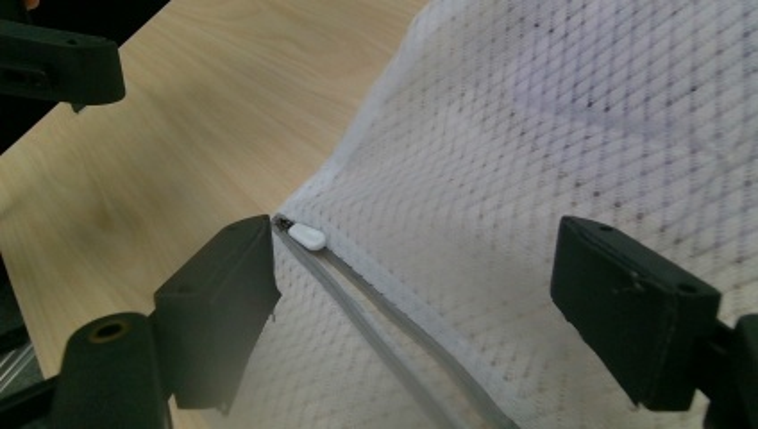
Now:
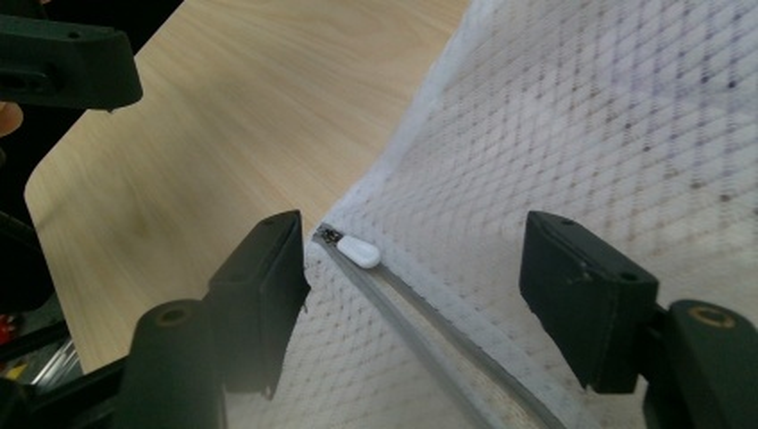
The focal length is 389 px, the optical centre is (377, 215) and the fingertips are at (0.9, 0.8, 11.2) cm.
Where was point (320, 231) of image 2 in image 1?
[274, 220]
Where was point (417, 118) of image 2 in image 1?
[362, 125]
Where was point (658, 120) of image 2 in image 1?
[542, 130]
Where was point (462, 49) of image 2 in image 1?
[399, 69]
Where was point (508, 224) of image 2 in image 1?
[439, 217]
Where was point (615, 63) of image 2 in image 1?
[516, 85]
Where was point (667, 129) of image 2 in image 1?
[548, 137]
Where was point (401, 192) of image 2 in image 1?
[346, 187]
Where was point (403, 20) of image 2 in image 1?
[356, 43]
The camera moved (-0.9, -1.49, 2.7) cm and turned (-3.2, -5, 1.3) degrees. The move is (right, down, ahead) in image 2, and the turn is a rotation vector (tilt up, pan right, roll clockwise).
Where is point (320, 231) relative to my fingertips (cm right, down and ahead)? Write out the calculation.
Same point in image 1: (274, 220)
Lens distortion: small
Without the rotation = (274, 220) rotated by (3.2, 5, -1.3) degrees = (309, 200)
Shift in y = 200 - 231 = -31 px
Pixels from centre = 200 - 215 = -15 px
Depth = (focal length * move down - pixels from centre * move ahead) / shift = (389 * (-1.49) - (-15) * 2.7) / (-31) = (-579.61 - (-40.5)) / (-31) = -539.11 / (-31) = 17.4 cm
Right of the camera = (x - centre x) * depth / focal length = (320 - 377) * 17.4 / 389 = -2.5 cm
Down from the camera = (y - centre y) * depth / focal length = (231 - 215) * 17.4 / 389 = 0.7 cm
Offset = (right, down, depth) - fingertips = (-2.5, 0.7, 17.4) - (0.9, 0.8, 11.2) = (-3.4, -0.1, 6.2) cm
Between the fingers? no
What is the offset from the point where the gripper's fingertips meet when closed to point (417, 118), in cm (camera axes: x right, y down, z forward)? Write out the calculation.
Same point in image 1: (362, 125)
Lens distortion: small
Without the rotation = (362, 125) rotated by (3.2, 5, -1.3) degrees = (394, 102)
Shift in x = 394 - 417 = -23 px
Pixels from centre = 394 - 377 = 17 px
Depth = (focal length * move right - pixels from centre * move ahead) / shift = (389 * (-0.9) - 17 * 2.7) / (-23) = (-350.1 - 45.9) / (-23) = -396 / (-23) = 17.2 cm
Right of the camera = (x - centre x) * depth / focal length = (417 - 377) * 17.2 / 389 = 1.8 cm
Down from the camera = (y - centre y) * depth / focal length = (118 - 215) * 17.2 / 389 = -4.3 cm
Offset = (right, down, depth) - fingertips = (1.8, -4.3, 17.2) - (0.9, 0.8, 11.2) = (0.9, -5.1, 6.0) cm
Between the fingers? no
